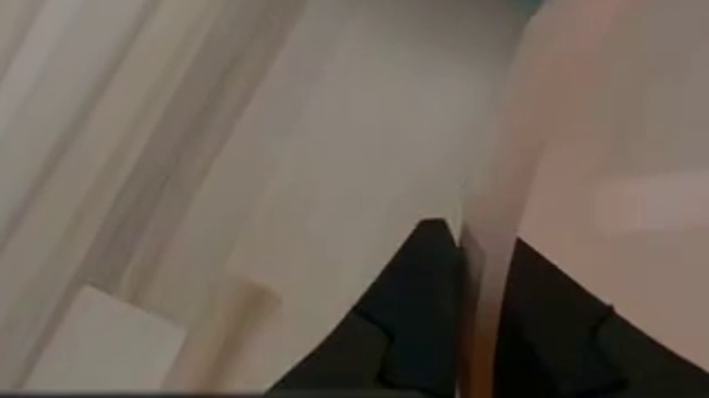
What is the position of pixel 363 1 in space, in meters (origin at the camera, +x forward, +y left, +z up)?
(0.285, -0.004, 0.080)

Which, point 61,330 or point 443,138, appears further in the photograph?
point 443,138

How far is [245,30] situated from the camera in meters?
0.277

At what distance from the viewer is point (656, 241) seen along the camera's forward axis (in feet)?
0.409

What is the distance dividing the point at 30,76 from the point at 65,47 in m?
0.016

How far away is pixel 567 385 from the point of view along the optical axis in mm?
62

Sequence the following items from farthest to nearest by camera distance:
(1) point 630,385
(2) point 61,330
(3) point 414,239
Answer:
(2) point 61,330, (3) point 414,239, (1) point 630,385

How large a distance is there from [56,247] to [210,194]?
2.20 inches

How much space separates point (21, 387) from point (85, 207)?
6.5 centimetres

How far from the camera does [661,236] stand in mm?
125

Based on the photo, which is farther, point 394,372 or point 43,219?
point 43,219

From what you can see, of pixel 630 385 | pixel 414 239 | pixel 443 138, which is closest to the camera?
pixel 630 385

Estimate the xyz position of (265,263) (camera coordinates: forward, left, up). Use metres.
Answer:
(0.276, 0.033, -0.024)

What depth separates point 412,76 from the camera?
287mm

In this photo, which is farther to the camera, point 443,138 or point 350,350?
point 443,138

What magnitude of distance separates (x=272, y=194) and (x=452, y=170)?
0.072 metres

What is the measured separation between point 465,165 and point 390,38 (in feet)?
0.195

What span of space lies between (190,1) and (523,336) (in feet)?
0.769

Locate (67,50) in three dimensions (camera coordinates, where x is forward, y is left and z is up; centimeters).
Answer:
(26.7, 10.5, 5.5)

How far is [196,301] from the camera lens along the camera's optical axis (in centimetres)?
27.2

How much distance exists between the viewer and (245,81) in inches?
10.90

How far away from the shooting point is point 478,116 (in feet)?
0.958

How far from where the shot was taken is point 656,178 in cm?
12.0
